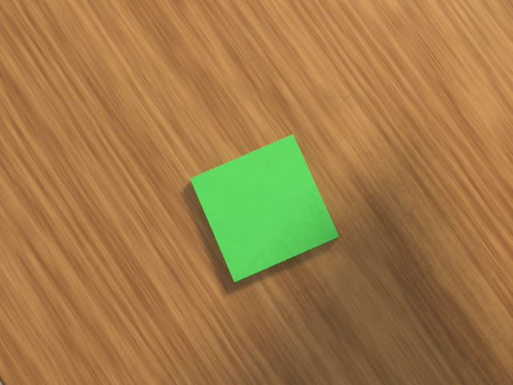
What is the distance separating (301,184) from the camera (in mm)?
466

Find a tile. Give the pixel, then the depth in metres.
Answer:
[264, 208], 0.465 metres

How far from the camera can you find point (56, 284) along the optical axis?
46.7 centimetres

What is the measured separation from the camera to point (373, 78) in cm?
47.9

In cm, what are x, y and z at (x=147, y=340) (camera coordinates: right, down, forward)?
(-5.9, 8.0, 46.1)

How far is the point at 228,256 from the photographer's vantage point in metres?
0.46

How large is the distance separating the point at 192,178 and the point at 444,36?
0.533 feet

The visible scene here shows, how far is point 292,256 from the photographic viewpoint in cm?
46.1

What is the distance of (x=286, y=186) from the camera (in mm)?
466

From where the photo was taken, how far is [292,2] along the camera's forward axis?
48.6 centimetres

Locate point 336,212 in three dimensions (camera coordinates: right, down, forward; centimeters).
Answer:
(4.4, 1.1, 46.9)

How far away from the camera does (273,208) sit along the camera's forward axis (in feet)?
1.52

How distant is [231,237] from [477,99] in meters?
0.16

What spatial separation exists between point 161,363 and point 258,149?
0.13 metres

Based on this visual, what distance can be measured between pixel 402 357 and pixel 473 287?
0.176 ft
